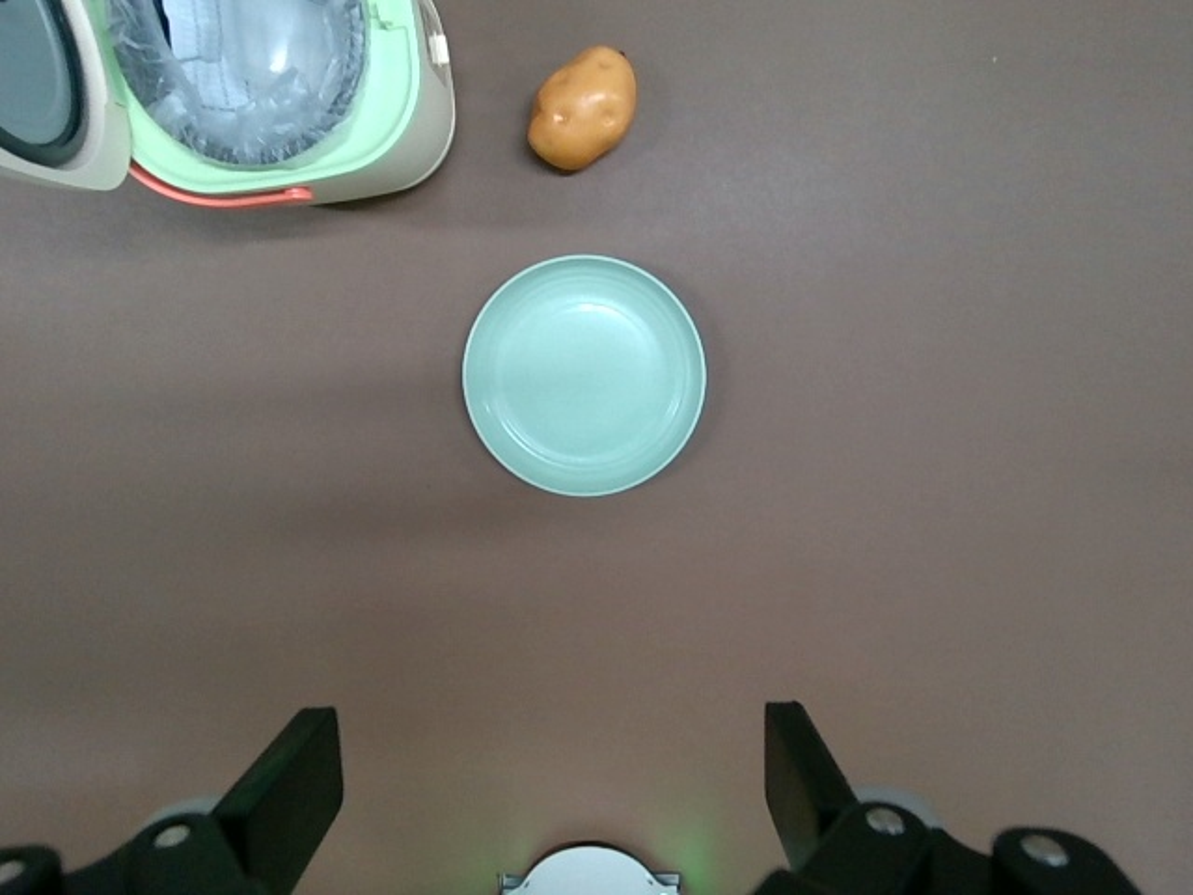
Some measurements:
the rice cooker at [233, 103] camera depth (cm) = 40
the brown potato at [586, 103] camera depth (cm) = 51
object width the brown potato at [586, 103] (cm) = 9
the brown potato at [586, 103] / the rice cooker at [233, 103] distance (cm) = 23
